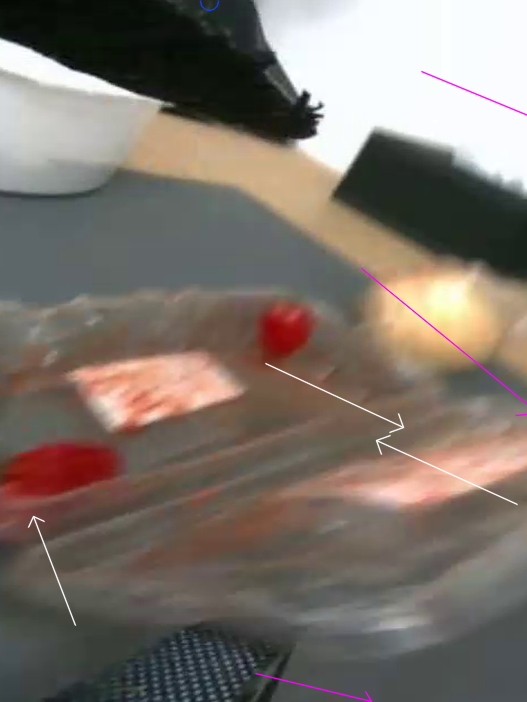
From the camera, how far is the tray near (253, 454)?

around 24.9 centimetres

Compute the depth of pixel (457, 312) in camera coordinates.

around 35.5 centimetres

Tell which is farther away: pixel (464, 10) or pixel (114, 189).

pixel (464, 10)

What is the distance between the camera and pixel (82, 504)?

around 20.2 centimetres

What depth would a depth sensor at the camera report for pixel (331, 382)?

around 31.1 centimetres

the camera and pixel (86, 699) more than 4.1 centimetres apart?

yes

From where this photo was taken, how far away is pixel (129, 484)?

around 21.5 centimetres

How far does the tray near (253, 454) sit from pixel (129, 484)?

around 4.9 centimetres

